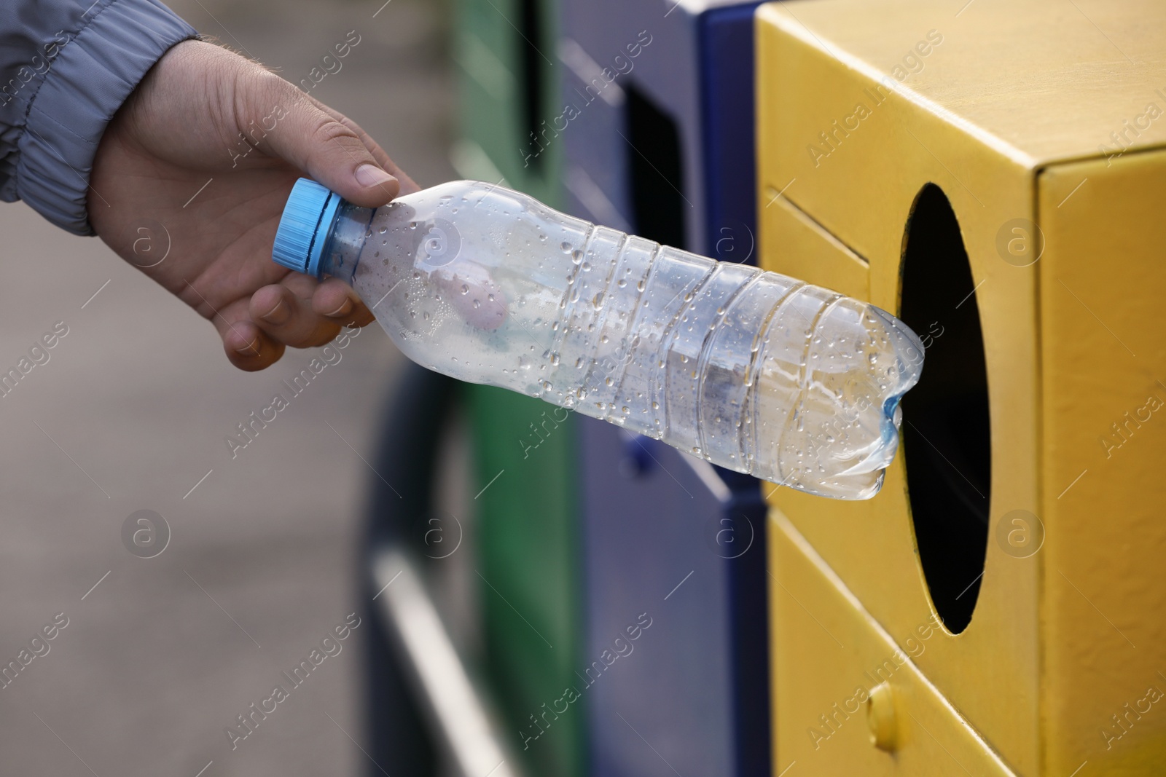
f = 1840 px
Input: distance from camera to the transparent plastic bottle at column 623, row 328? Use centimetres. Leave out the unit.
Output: 69.4
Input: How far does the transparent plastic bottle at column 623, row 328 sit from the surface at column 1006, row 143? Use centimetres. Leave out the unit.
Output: 23.0
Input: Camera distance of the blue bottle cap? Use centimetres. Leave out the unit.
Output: 58.4
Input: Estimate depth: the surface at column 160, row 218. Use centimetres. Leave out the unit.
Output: 71.4
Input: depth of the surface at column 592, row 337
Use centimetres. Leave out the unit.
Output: 69.8
